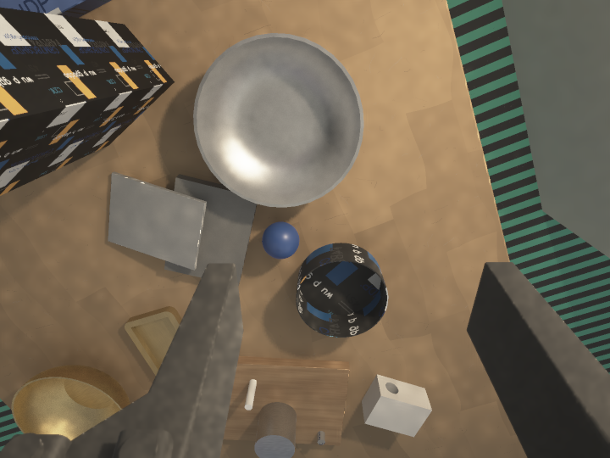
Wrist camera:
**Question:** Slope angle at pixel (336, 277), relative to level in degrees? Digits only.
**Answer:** 0

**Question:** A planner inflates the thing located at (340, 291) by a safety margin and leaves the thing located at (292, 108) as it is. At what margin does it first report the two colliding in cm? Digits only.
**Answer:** 6.8

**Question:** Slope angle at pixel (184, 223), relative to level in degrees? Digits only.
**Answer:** 10

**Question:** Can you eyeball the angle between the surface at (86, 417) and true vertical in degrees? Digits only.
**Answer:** 52

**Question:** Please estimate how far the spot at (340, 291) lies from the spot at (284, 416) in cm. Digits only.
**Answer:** 18.8

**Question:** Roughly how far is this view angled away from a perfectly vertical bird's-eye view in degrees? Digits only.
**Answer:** 24

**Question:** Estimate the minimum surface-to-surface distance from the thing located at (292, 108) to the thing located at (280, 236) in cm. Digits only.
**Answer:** 2.9

